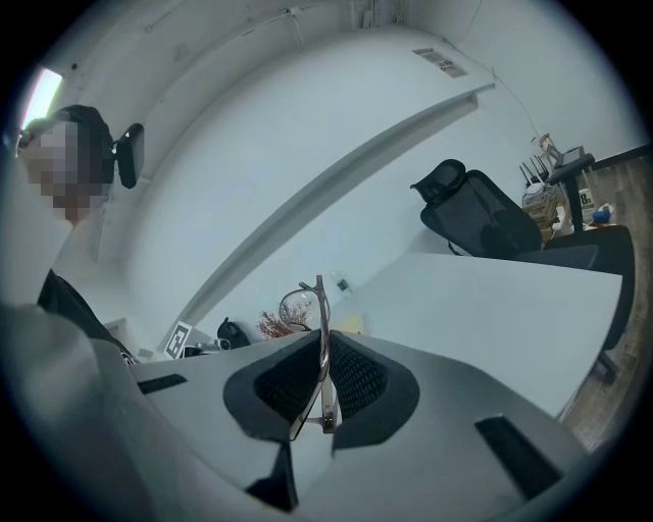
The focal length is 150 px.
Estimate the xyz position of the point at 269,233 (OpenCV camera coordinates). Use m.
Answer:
(-0.407, -0.170, 1.054)

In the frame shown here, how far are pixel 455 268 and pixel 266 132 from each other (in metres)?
1.368

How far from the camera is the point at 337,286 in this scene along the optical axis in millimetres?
1032

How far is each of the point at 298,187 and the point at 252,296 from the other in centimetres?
85.1

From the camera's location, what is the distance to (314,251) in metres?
1.036

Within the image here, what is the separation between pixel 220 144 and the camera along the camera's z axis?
94.0cm

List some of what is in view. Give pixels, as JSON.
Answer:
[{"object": "temple", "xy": [321, 352]}, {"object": "lens", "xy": [297, 308]}]

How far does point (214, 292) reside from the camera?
1.121 metres

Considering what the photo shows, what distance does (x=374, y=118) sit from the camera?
31.81 inches

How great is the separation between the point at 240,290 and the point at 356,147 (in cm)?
130.2

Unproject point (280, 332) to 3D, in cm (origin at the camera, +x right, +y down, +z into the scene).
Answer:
(-17.5, 27.9, 52.7)

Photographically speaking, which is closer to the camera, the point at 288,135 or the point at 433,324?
the point at 433,324

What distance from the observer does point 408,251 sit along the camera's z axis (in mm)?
984

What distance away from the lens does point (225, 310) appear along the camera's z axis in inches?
44.22

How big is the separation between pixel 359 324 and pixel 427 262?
416 mm

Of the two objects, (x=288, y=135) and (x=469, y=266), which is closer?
(x=469, y=266)

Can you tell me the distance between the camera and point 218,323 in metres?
1.140

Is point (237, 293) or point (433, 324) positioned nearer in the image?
point (433, 324)
